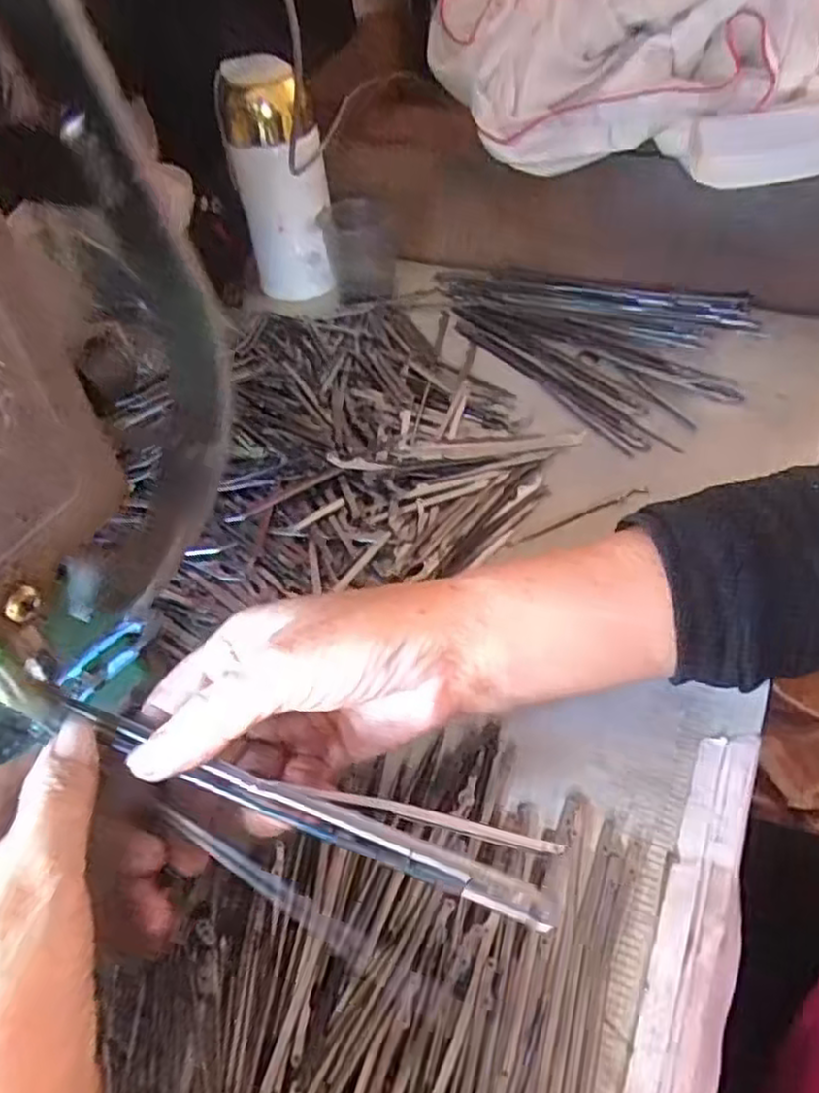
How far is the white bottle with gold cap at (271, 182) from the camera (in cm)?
53.9
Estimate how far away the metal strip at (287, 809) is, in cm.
23.2
